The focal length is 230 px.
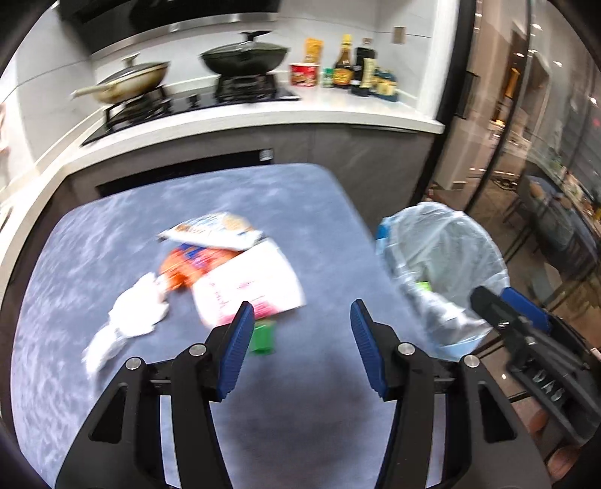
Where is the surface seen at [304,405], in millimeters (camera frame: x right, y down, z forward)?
(3, 147, 175)

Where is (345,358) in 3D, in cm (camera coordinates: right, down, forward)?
(4.4, 11.3, 20.8)

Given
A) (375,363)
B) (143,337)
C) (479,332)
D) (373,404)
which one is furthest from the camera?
(479,332)

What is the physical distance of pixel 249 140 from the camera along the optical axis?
0.58 m

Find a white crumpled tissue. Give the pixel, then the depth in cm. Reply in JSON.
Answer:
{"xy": [135, 312], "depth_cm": 19.6}

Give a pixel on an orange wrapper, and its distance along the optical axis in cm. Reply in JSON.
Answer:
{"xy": [190, 263], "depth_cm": 21.5}

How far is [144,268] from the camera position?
0.26 m

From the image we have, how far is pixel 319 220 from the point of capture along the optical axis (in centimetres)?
34.0

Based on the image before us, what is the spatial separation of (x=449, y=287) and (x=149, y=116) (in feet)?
3.14

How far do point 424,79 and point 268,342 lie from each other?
3.256 ft

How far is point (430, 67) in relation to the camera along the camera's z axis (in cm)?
58.0

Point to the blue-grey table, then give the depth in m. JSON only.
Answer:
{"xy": [323, 211], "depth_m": 0.358}

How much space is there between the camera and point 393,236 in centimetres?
32.0

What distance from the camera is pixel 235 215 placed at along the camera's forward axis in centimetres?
33.8

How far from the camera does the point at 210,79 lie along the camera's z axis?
0.80 metres

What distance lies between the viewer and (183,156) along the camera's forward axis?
1.796 ft

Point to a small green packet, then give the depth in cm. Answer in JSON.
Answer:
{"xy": [263, 335], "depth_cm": 20.3}

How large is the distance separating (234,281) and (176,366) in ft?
0.43

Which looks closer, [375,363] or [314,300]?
[375,363]

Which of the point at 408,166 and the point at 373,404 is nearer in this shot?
the point at 373,404

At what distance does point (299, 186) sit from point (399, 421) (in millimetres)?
387
